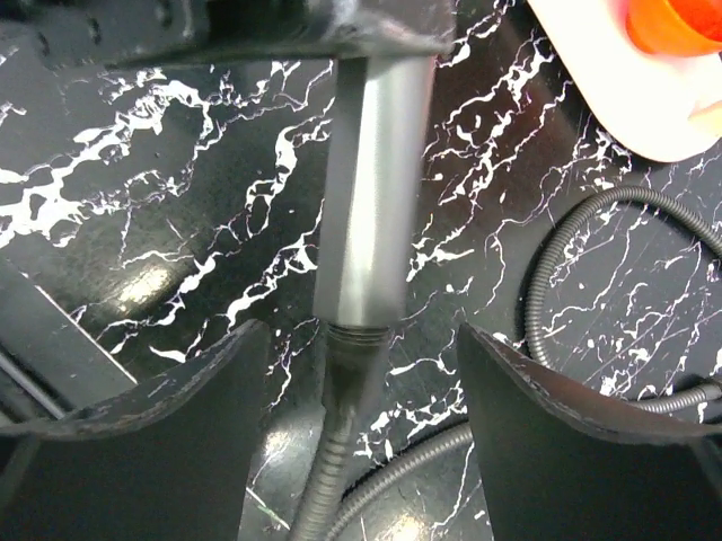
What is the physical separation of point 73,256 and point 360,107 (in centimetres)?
23.5

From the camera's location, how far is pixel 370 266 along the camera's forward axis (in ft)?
0.404

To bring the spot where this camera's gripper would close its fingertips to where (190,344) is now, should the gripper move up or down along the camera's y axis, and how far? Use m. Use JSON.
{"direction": "down", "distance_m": 0.024}

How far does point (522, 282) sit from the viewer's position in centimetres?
35.9

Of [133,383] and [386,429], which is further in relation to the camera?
[386,429]

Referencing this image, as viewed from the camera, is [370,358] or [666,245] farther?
[666,245]

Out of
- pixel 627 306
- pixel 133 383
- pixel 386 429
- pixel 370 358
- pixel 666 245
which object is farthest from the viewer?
pixel 666 245

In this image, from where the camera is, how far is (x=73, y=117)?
282mm

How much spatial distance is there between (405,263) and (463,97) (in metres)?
0.293

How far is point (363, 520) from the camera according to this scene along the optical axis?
0.289m

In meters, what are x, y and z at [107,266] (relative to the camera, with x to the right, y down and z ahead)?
(-0.160, -0.005, 0.272)

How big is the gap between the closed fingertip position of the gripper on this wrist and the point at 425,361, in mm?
184

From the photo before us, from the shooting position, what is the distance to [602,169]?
408mm

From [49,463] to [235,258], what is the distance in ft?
0.841

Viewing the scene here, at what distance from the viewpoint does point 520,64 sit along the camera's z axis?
403mm

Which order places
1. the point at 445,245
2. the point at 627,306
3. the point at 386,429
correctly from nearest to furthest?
1. the point at 386,429
2. the point at 445,245
3. the point at 627,306

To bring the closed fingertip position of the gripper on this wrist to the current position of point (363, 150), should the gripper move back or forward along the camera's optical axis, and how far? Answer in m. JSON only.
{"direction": "back", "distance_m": 0.032}

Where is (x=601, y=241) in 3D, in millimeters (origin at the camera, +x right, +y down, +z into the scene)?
(211, -30, 392)

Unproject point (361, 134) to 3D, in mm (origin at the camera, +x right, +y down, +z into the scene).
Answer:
(-1, -37, 117)

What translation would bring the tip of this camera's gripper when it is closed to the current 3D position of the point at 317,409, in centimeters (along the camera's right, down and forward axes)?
(-3.0, 7.0, 14.4)

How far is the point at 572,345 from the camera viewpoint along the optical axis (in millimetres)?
362

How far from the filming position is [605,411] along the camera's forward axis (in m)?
0.073

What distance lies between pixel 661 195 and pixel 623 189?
0.047 meters

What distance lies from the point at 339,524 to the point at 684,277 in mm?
380

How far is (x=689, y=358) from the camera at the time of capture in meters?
0.397

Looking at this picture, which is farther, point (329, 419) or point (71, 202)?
point (71, 202)

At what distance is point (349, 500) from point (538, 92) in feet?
1.235
